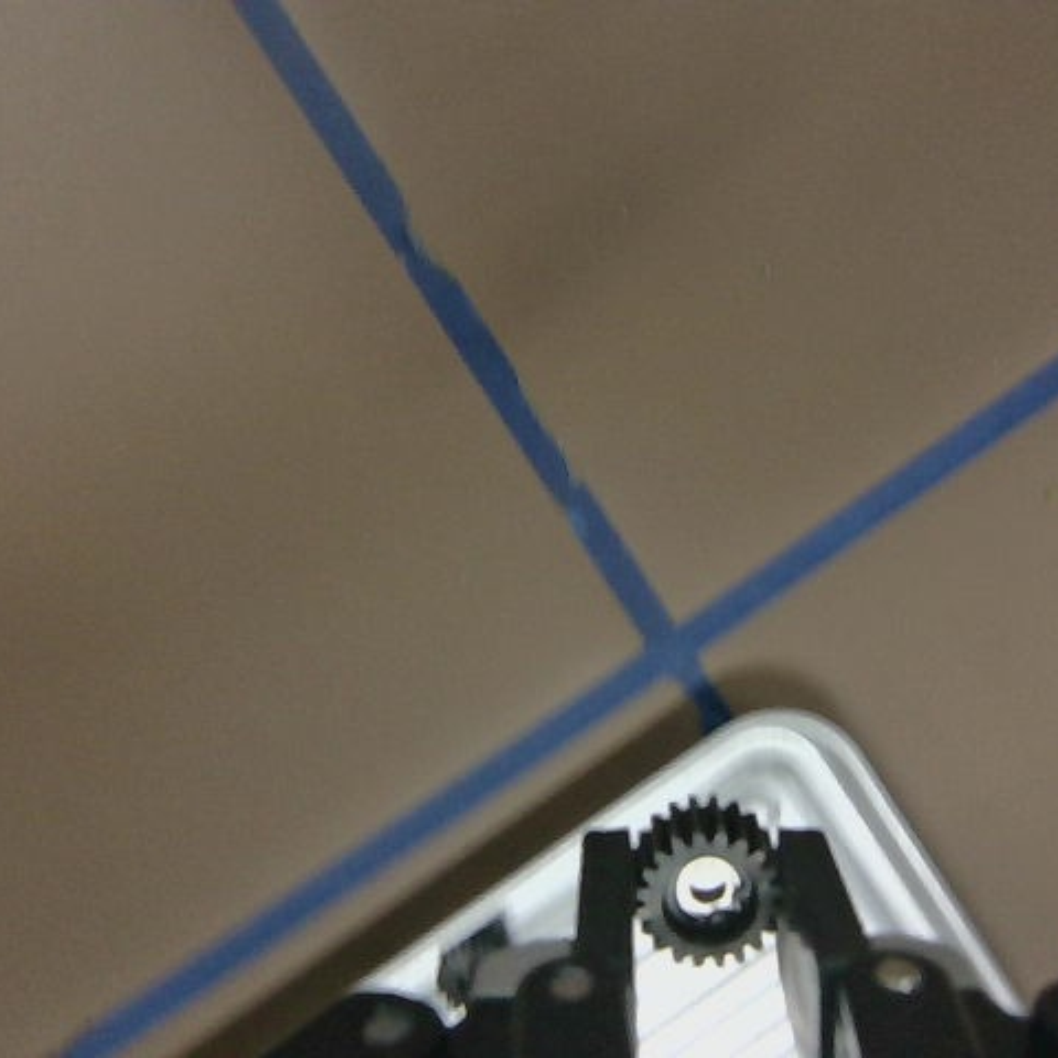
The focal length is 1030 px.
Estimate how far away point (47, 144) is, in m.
0.255
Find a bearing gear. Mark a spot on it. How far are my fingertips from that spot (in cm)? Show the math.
Where the fingertips would meet: at (703, 898), depth ≈ 16.0 cm
Bearing gear: at (704, 854), depth ≈ 14.6 cm
Ahead = object depth - fingertip depth = 14.6 - 16.0 = -1.4 cm
Right of the fingertips ≈ -0.1 cm
Down from the fingertips ≈ -1.1 cm
Straight-line distance = √(ahead² + right² + down²) = √((-1.4)² + (-0.1)² + (-1.1)²) = 1.8 cm
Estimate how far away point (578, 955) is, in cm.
11.9
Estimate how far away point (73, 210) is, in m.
0.257
